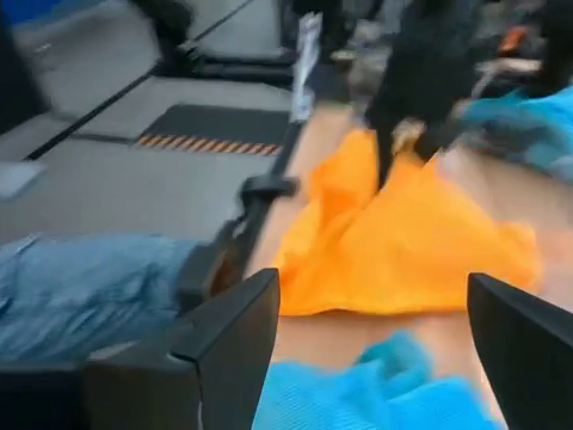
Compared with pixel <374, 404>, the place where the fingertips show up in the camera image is higher.
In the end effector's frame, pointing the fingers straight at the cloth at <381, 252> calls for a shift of 0.8 in right and 3.1 in down.
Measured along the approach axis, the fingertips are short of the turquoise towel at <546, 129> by 12.6 in.
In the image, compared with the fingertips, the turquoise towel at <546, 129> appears higher.
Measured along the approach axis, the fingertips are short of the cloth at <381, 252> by 7.2 in.
